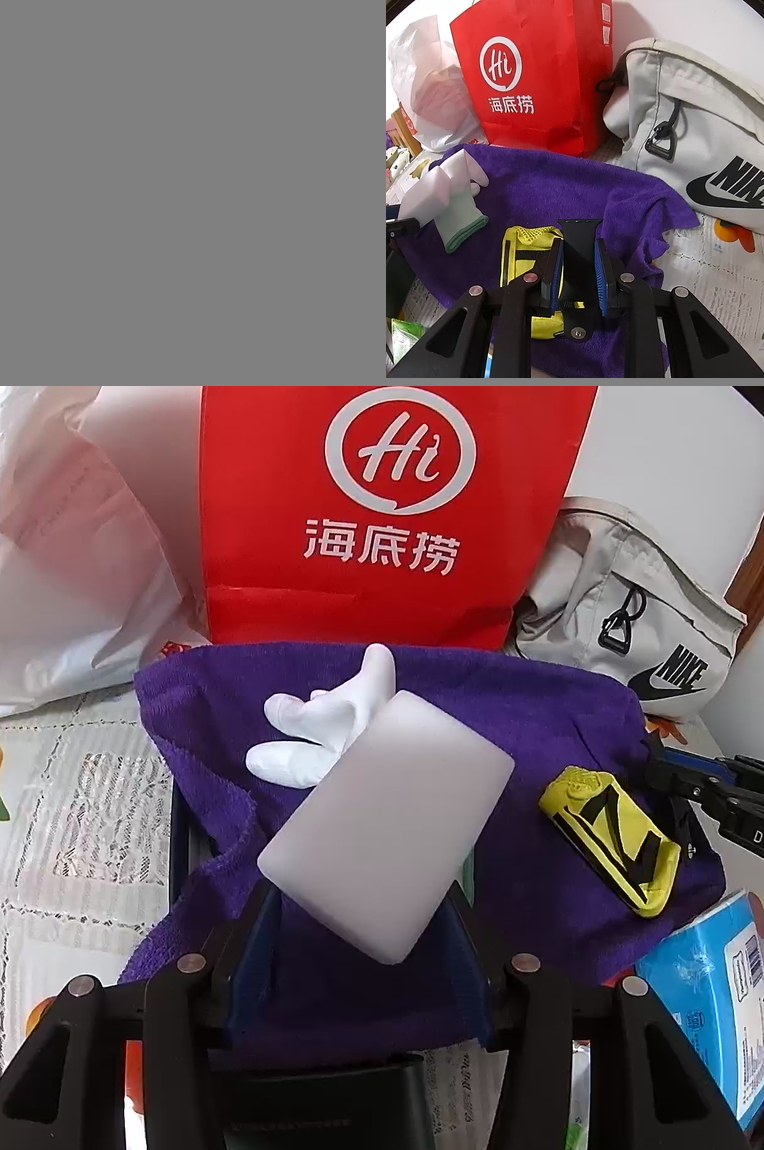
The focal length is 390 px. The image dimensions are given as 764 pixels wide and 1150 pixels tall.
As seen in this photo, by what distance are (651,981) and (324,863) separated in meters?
0.204

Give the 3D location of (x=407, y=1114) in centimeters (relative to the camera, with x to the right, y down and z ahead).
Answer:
(0.9, 9.2, 7.2)

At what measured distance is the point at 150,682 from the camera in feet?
0.564

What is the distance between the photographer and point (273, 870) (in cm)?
10.0

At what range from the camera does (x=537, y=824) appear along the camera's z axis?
0.706ft

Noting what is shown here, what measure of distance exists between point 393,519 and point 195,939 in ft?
0.779

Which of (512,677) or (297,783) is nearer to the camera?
(297,783)

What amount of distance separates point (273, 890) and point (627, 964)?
6.54 inches

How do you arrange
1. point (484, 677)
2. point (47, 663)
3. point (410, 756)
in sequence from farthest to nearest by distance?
point (484, 677)
point (47, 663)
point (410, 756)

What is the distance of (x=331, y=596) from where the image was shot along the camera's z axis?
0.778 ft

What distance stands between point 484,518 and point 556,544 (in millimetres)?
111

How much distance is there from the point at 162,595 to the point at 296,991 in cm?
24.4

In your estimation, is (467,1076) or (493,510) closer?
(467,1076)

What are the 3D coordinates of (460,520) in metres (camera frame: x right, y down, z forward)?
(0.052, -0.155, 0.202)

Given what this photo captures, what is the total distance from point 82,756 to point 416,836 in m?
0.198

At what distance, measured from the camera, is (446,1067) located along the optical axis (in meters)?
0.129

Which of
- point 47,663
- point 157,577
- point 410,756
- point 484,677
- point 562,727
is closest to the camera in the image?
point 410,756

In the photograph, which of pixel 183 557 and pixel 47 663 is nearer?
pixel 47 663

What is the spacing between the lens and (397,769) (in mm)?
123

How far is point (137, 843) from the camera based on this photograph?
158 mm

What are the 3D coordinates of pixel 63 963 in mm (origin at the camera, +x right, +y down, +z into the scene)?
(-142, 86, 111)

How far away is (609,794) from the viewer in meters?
0.223

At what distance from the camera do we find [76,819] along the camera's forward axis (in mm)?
154
